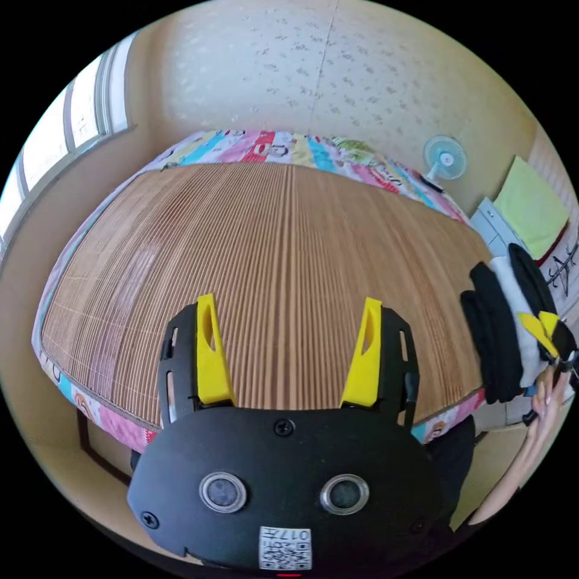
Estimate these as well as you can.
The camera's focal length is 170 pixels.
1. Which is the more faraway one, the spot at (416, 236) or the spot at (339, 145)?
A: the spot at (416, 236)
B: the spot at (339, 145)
B
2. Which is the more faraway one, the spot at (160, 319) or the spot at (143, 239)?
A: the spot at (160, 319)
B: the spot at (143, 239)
B
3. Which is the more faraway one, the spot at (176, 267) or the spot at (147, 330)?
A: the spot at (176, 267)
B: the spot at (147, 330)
A
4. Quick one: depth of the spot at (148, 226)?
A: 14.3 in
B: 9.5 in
B
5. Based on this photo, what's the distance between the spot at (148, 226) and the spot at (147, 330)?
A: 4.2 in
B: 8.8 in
B
